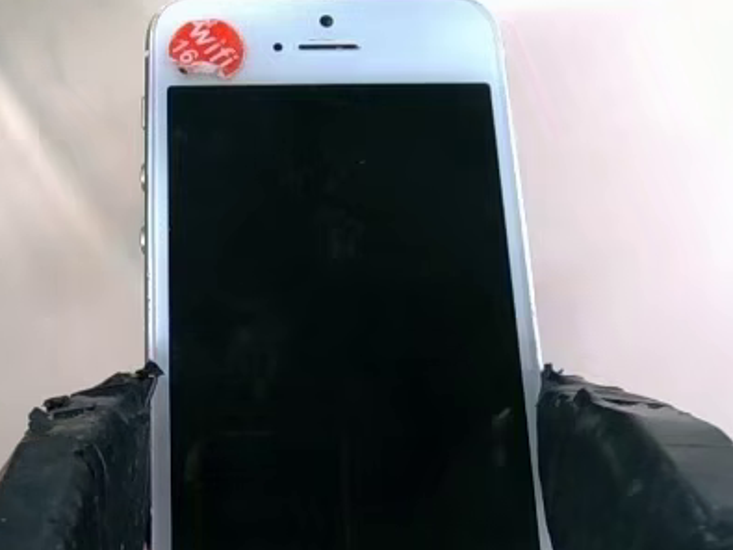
* **object width the small red round sticker at (205,49):** 1.2 cm
